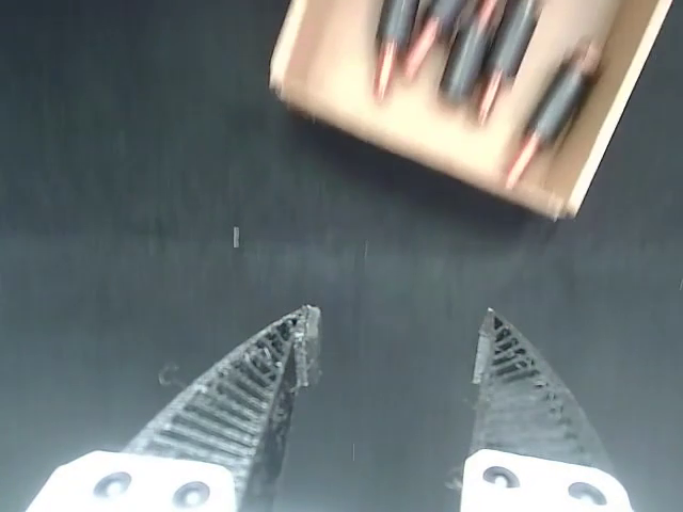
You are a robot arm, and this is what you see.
**So which is further, the point at (216, 251) or the point at (615, 495)? Tell me briefly.**
The point at (216, 251) is the farther one.

**I want to know how far the point at (520, 274) is from the camera. Tell me briefly.**
The camera is 26.7 cm from the point at (520, 274).

**So how far away from us is the point at (545, 302) in this picture? Tell me briefly.**
Close to 26.7 cm.

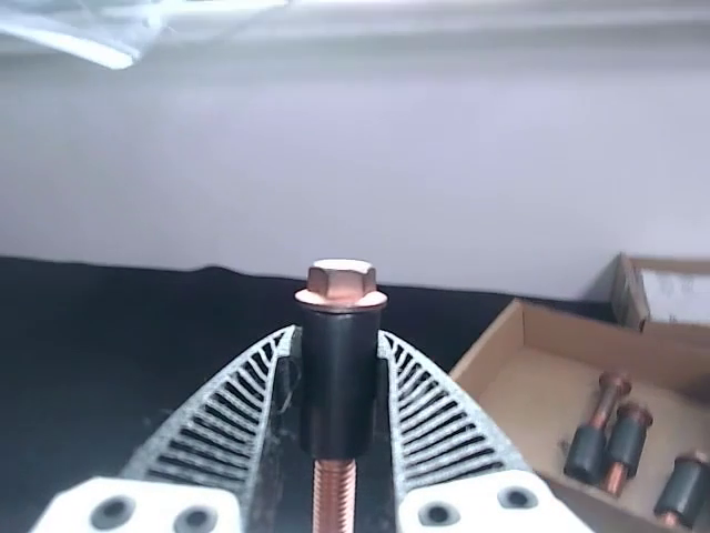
**So which is further, the point at (367, 233) or the point at (97, 442)? Tell me briefly.**
The point at (367, 233) is the farther one.

**I want to know how far the point at (250, 330) is from the camera. Tell me briefly.**
The camera is 45.9 cm from the point at (250, 330).

**So how far away from us is the point at (681, 68) in this picture? Tell me briefly.**
Close to 36.5 cm.

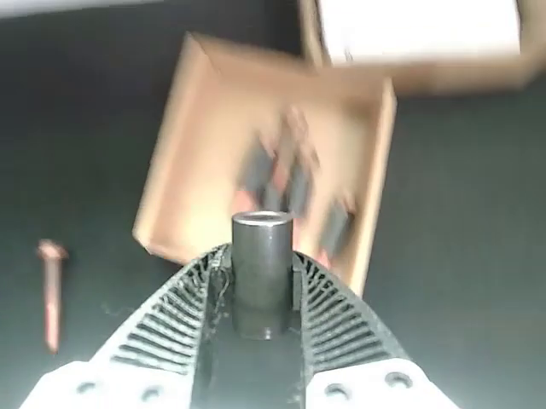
**So which is further, the point at (467, 393) or the point at (275, 77)? Tell me briefly.**
The point at (275, 77) is the farther one.

**I want to know how far the point at (298, 60) is from the camera. Tell me briefly.**
The camera is 35.3 cm from the point at (298, 60).

**So how far away from us is the point at (27, 45) in this picture? Tell me briefly.**
Close to 36.3 cm.

